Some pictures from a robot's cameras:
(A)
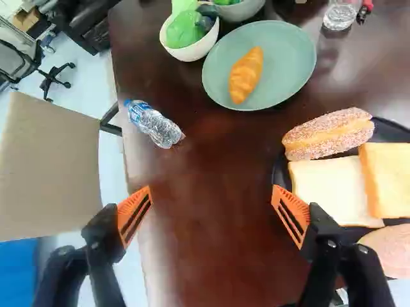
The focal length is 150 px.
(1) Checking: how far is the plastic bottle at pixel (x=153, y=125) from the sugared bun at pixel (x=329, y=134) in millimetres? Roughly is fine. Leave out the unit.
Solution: 326
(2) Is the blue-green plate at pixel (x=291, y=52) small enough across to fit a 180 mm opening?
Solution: Nope
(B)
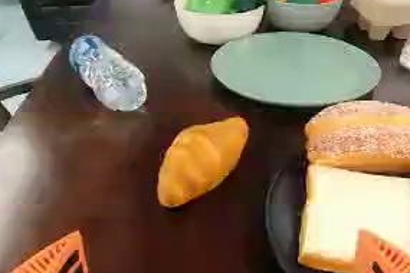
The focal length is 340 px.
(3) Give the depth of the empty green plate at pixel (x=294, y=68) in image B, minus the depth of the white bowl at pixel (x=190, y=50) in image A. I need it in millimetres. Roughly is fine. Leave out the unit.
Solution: 153
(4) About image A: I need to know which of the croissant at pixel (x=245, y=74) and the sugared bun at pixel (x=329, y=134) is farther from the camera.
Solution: croissant
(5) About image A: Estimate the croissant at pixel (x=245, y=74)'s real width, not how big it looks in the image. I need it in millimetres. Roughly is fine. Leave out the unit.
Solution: 66
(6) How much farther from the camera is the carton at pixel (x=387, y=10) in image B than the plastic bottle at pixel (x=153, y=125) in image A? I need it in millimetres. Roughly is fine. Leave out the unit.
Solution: 263
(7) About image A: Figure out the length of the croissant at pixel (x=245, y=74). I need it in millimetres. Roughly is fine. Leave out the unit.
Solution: 136
